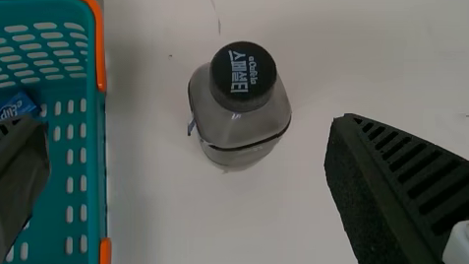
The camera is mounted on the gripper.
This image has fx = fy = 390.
Query: Which of the blue packet @ (19, 104) or the cap @ (244, 72) is the shorter distance from the camera?
Result: The cap
Query: From this photo, how wide is the cap @ (244, 72)?
Result: Roughly 3.7 centimeters
Query: Find the distance between the bottle @ (237, 95) and the camera.
Result: Roughly 21.2 centimeters
